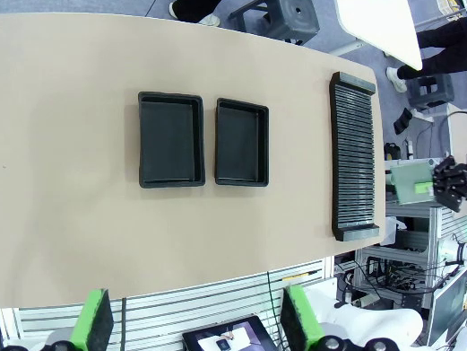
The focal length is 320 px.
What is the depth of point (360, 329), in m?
0.75
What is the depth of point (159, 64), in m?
0.65
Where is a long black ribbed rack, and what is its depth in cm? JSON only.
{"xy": [350, 92], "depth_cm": 85.7}
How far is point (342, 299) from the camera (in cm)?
210.1
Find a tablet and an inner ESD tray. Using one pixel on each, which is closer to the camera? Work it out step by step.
Tablet: pixel (230, 346), depth ≈ 82.1 cm
Inner ESD tray: pixel (171, 117), depth ≈ 66.3 cm
Comparison: 66.3 < 82.1
Closer to the camera: inner ESD tray
